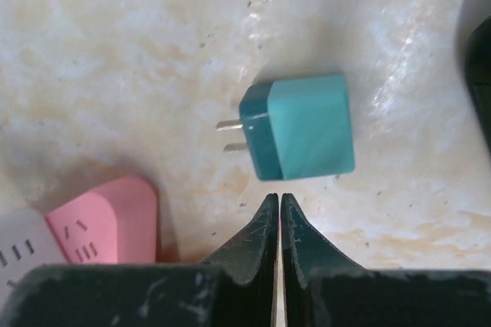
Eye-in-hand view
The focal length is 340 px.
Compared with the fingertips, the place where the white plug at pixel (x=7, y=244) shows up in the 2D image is lower.
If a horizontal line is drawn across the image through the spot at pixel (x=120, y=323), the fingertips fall above it.
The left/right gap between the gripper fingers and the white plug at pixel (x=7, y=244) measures 13.4 cm to the left.
